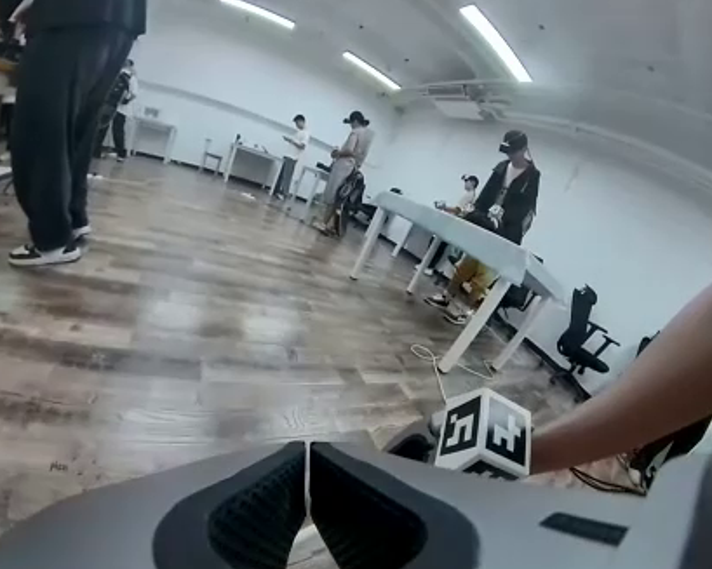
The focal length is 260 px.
### hey which is further back, the surface at (336, 435) or the surface at (166, 110)
The surface at (166, 110).

### From the surface at (336, 435), how far is the surface at (423, 173)?
5.89m.

### What's the distance from my viewpoint to the surface at (242, 87)?
4.68m.

### The surface at (195, 380) vs the surface at (423, 173): is the first one farther from the camera?
No.

### What's the z-distance of the surface at (498, 112) from the camera?
3.90m.

### Depth reading at the surface at (199, 408)?
0.55m.

